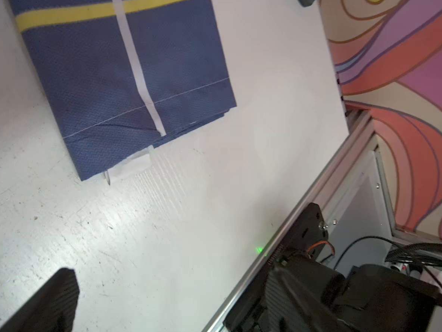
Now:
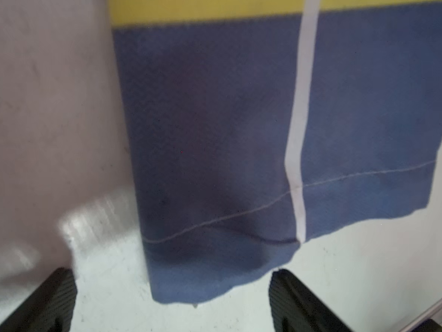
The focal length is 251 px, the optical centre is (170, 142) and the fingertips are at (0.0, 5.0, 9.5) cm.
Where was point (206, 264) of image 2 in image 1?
[102, 145]
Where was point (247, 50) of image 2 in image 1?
[91, 34]
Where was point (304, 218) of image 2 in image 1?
[160, 120]
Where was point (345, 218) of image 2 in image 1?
[188, 119]
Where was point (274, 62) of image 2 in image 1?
[109, 38]
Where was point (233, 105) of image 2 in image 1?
[92, 64]
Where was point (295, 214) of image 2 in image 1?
[152, 117]
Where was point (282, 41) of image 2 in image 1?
[109, 28]
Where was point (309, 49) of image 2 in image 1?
[126, 30]
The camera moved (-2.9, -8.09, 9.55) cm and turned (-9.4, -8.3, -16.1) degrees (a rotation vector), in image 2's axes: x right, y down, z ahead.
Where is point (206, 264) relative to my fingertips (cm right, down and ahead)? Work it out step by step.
In image 1: (102, 145)
Lens distortion: small
Corrected for the turn = (102, 145) rotated by (9.4, 8.3, 16.1) degrees = (146, 91)
Shift in y = 91 - 264 = -173 px
Pixels from centre = 91 - 142 = -51 px
Depth = (focal length × move down - pixels from centre × move ahead) / shift = (251 × (-8.09) - (-51) × 9.55) / (-173) = (-2030.59 - (-487.05)) / (-173) = -1543.54 / (-173) = 8.9 cm
Right of the camera ≈ 1.3 cm
Down from the camera ≈ 4.1 cm
Offset = (right, down, depth) - fingertips = (1.3, 4.1, 8.9) - (0.0, 5.0, 9.5) = (1.3, -0.9, -0.6) cm
If I closed now, would that point be between the fingertips? maybe
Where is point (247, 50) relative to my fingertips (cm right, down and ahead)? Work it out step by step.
In image 1: (91, 34)
Lens distortion: small
Corrected for the turn = (91, 34) rotated by (9.4, 8.3, 16.1) degrees = (164, -29)
Shift in x = 164 - 247 = -83 px
Pixels from centre = 164 - 170 = -6 px
Depth = (focal length × move right - pixels from centre × move ahead) / shift = (251 × (-2.9) - (-6) × 9.55) / (-83) = (-727.9 - (-57.3)) / (-83) = -670.6 / (-83) = 8.1 cm
Right of the camera ≈ 2.5 cm
Down from the camera ≈ -2.8 cm
Offset = (right, down, depth) - fingertips = (2.5, -2.8, 8.1) - (0.0, 5.0, 9.5) = (2.5, -7.8, -1.4) cm
If I closed now, would that point be between the fingertips? no
